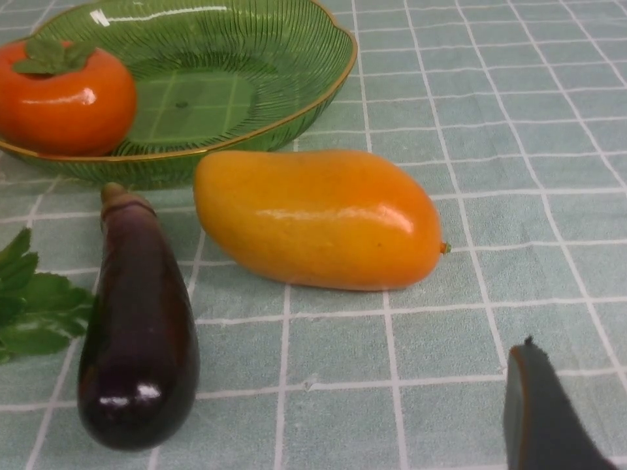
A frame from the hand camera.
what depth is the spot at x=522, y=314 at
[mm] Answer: 270 millimetres
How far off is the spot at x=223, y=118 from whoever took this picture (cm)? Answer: 41.7 centimetres
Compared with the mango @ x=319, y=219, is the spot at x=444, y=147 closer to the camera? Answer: No
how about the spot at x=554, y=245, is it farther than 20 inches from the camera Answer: No
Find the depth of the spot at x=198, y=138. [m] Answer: 0.401 metres
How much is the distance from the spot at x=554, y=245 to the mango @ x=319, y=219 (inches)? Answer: 5.2 inches
